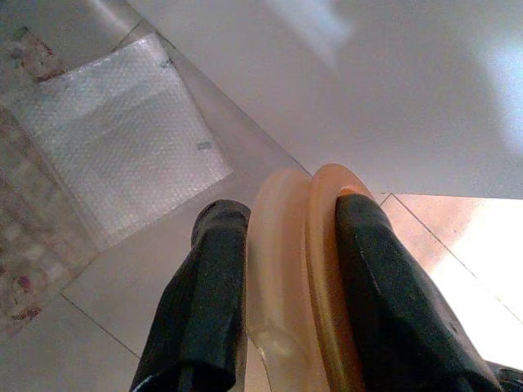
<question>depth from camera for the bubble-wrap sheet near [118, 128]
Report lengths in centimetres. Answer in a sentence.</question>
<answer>The z-distance from the camera to the bubble-wrap sheet near [118, 128] is 56.8 cm.</answer>
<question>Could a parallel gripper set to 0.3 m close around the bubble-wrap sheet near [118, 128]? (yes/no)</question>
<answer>Yes</answer>
